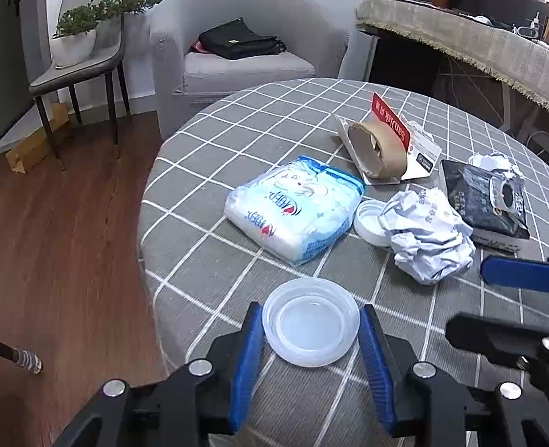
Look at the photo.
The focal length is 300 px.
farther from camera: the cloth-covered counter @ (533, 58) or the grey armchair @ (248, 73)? grey armchair
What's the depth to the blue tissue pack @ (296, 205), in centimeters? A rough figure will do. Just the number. 16
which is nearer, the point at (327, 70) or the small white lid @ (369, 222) small white lid @ (369, 222)
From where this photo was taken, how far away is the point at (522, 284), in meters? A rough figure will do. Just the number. 0.13
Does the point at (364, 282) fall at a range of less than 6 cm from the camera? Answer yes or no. no
